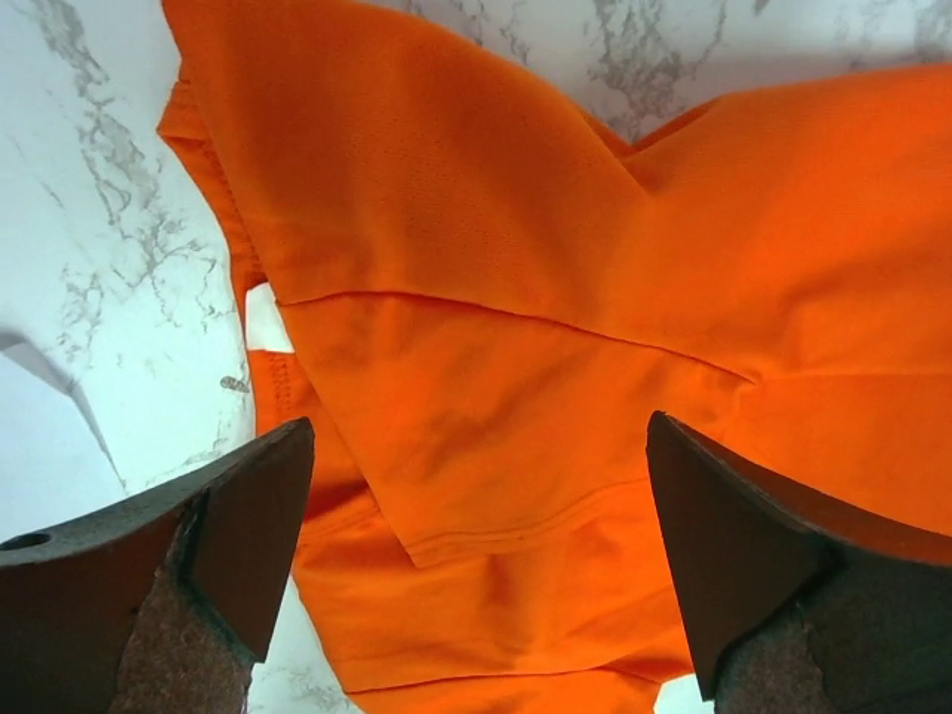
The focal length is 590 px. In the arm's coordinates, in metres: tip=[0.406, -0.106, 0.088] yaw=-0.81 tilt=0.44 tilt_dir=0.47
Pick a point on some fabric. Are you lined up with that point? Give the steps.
Fabric: pixel (503, 281)
Where the gripper would land: (457, 341)
Offset right in the image: about 0.016 m
Offset up in the image: about 0.021 m
Image right, in the arm's axes = (cos(yaw), sin(yaw)) = (cos(-0.81), sin(-0.81)) = (0.689, -0.724)
Image up, in the arm's axes = (-sin(yaw), cos(yaw)) = (0.724, 0.689)
Move = offset right * image right + offset up * image up = 0.016 * (0.689, -0.724) + 0.021 * (0.724, 0.689) = (0.026, 0.003) m
Goal = tip + move = (0.406, -0.106) + (0.026, 0.003) = (0.432, -0.103) m
Distance to move = sqrt(0.026^2 + 0.003^2) = 0.026 m
Lined up (within 0.02 m)? 0.026 >= 0.02, so no
